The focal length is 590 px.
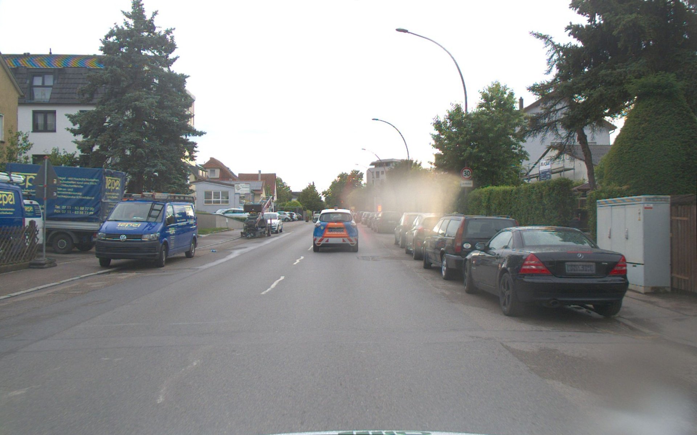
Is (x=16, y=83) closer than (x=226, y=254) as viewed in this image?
No

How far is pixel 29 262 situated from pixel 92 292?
20.3ft

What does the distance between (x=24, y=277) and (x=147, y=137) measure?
15.4 m

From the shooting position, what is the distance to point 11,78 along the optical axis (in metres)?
32.0

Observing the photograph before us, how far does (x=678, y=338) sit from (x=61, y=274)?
13.9 meters

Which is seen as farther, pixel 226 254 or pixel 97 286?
pixel 226 254

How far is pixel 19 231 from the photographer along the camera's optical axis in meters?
15.8

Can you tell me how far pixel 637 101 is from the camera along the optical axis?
13290 mm

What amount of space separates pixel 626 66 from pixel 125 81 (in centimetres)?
2244

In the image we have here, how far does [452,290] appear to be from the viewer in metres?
11.1

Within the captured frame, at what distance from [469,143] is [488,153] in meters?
1.03

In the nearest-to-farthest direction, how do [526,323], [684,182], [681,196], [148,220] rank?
[526,323] → [681,196] → [684,182] → [148,220]

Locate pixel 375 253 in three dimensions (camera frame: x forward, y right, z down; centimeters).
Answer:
(1995, 72, 129)

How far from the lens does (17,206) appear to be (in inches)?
671

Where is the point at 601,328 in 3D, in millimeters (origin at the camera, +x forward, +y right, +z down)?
(7642, 3220, 1431)

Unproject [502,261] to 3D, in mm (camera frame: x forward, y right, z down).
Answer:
(8640, 2180, 666)

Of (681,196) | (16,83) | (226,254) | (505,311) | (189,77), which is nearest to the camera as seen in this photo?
(505,311)

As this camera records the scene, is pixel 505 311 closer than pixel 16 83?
Yes

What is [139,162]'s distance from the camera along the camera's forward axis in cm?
2780

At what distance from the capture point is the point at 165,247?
1752cm

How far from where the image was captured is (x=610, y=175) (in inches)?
523

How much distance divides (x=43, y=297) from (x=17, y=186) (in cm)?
773

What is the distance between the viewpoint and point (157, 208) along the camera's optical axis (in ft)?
61.4
